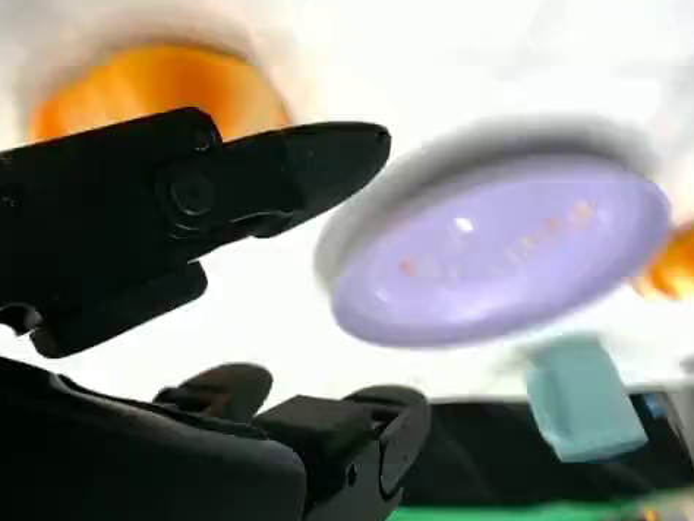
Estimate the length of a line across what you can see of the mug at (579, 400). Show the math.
True size ≈ 8.7 cm
Edge pixels: (534, 421), (621, 381)
Apparent size = √((621 − 534)² + (421 − 381)²) = 96 px
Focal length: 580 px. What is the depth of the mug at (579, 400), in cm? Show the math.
Distance from the camera = focal length × true size / apparent size = 580 × 8.7 / 96 = 52.6 cm
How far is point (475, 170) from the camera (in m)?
0.267
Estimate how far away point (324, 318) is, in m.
0.391
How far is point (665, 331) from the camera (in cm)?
54.6
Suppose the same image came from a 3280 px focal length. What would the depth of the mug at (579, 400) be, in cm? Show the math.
Distance from the camera = focal length × true size / apparent size = 3280 × 8.7 / 96 = 297.2 cm
